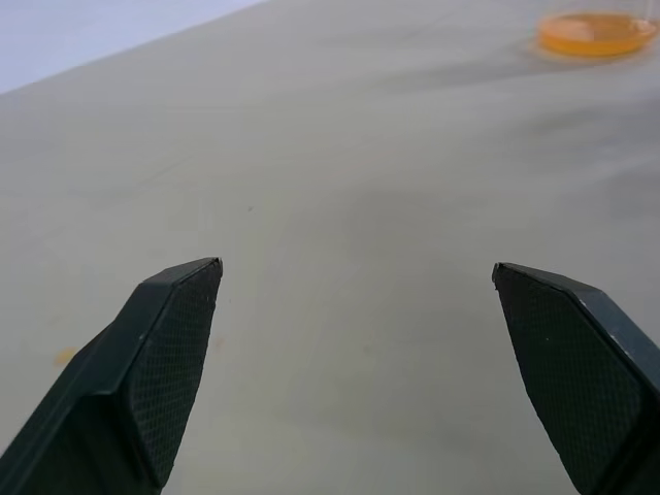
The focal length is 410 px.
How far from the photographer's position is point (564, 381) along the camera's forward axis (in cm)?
7.2

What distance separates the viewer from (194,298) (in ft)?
0.271

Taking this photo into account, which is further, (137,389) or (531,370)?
(531,370)

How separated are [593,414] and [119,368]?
0.074 meters

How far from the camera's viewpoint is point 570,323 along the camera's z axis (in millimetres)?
71

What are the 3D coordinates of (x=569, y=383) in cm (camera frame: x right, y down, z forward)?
(4.2, 2.4, 7.1)

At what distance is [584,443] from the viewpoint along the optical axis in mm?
67

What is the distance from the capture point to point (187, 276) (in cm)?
8.0

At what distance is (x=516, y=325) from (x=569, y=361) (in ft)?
0.067

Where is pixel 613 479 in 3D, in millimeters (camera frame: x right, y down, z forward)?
(43, 35, 61)

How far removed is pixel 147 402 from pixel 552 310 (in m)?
0.073

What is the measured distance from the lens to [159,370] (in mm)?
65

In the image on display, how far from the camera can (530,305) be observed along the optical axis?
0.278 ft

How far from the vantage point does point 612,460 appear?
0.061 meters

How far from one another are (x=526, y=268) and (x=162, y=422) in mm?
80

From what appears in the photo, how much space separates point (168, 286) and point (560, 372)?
7.3 centimetres

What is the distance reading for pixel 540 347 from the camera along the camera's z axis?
81 millimetres

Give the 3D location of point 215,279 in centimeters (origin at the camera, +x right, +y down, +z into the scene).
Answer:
(-2.8, 0.7, 9.8)

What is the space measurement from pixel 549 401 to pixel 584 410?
0.41 inches
